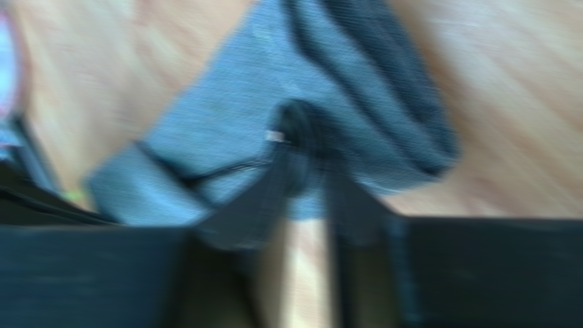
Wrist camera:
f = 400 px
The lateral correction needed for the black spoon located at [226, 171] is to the left.
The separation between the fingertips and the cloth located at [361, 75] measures 3.8 cm.
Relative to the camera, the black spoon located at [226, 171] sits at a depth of 21.4 cm.
